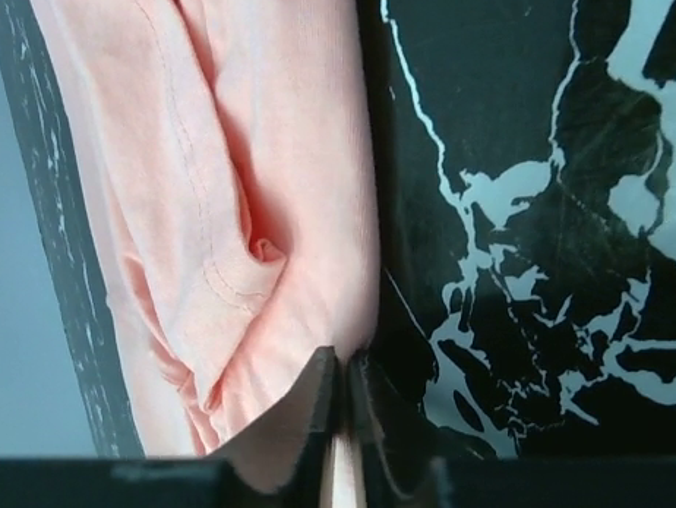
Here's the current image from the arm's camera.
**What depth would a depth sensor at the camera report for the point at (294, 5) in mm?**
120 millimetres

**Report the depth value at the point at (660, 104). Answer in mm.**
77 millimetres

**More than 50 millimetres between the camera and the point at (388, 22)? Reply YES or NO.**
YES

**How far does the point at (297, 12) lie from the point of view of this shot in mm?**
121 millimetres

